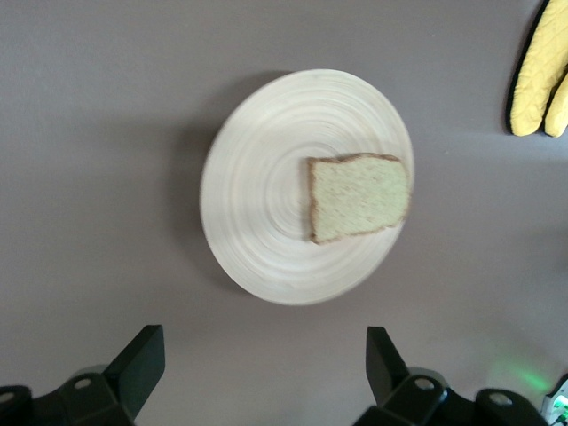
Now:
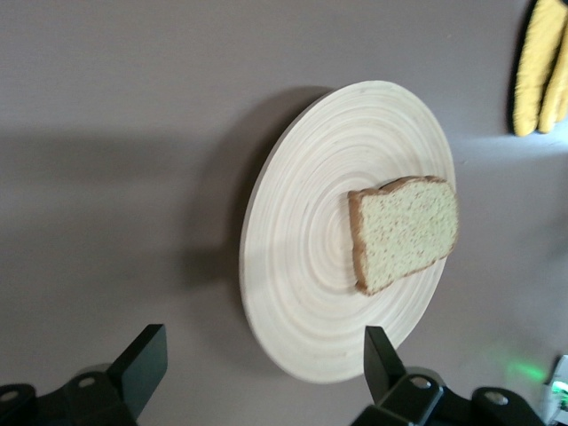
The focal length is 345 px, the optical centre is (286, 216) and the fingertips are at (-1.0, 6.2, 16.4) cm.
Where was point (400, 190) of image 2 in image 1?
[353, 161]
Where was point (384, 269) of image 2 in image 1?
[333, 225]
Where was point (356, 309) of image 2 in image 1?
[308, 254]
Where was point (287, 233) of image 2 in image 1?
[247, 182]
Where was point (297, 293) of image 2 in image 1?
[254, 229]
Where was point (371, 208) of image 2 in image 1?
[323, 171]
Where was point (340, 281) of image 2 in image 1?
[295, 229]
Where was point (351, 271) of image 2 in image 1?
[307, 222]
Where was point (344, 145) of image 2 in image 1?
[303, 118]
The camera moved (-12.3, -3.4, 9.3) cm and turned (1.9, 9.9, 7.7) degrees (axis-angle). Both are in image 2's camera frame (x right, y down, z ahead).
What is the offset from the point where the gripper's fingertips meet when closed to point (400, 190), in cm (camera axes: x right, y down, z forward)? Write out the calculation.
Match in image 1: (353, 161)
Lens distortion: small
Corrected for the turn = (353, 161) rotated by (-1.9, -9.9, -7.7) degrees = (286, 169)
Disparity in x = 286 − 400 = -114 px
Pixels from centre = 286 − 286 = 0 px
Depth = (focal length × move right − pixels from centre × move ahead) / disparity = (345 × (-12.3) − 0 × 9.3) / (-114) = (-4243.5 − 0) / (-114) = -4243.5 / (-114) = 37.2 cm
Right of the camera = (x − centre x) × depth / focal length = (400 − 286) × 37.2 / 345 = 12.3 cm
Down from the camera = (y − centre y) × depth / focal length = (190 − 216) × 37.2 / 345 = -2.8 cm
Offset = (right, down, depth) − fingertips = (12.3, -2.8, 37.2) − (-1.0, 6.2, 16.4) = (13.3, -9.0, 20.8) cm
If I closed now, would that point be between the fingertips? no
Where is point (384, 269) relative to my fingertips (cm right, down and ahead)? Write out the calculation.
Match in image 1: (333, 225)
Lens distortion: small
Corrected for the turn = (333, 225) rotated by (-1.9, -9.9, -7.7) degrees = (275, 234)
Disparity in x = 275 − 384 = -109 px
Pixels from centre = 275 − 286 = -11 px
Depth = (focal length × move right − pixels from centre × move ahead) / disparity = (345 × (-12.3) − (-11) × 9.3) / (-109) = (-4243.5 − (-102.3)) / (-109) = -4141.2 / (-109) = 38.0 cm
Right of the camera = (x − centre x) × depth / focal length = (384 − 286) × 38.0 / 345 = 10.8 cm
Down from the camera = (y − centre y) × depth / focal length = (269 − 216) × 38.0 / 345 = 5.8 cm
Offset = (right, down, depth) − fingertips = (10.8, 5.8, 38.0) − (-1.0, 6.2, 16.4) = (11.8, -0.4, 21.6) cm
If I closed now, would that point be between the fingertips? no
